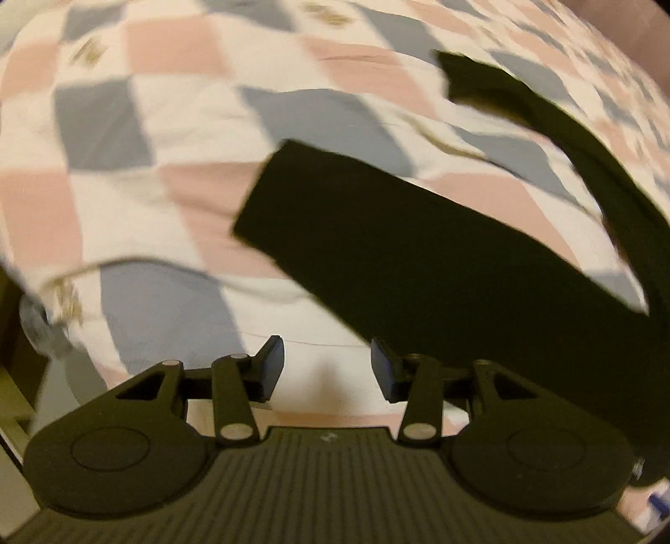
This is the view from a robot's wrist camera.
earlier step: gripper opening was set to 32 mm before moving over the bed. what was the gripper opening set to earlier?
it was set to 32 mm.
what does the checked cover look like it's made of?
it looks like soft woven fabric, maybe cotton.
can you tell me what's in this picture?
a black two-fingered gripper is held over a bed-like surface with a pink, grey and white checked cover, with a dark piece of clothing or cloth lying on it.
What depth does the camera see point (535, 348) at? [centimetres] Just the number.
25
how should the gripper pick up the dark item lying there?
pinch a fold or edge of it gently and lift slowly so the checked cover underneath isn't grabbed too.
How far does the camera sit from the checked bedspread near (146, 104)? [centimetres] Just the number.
27
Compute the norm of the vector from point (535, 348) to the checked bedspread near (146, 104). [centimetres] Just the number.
48
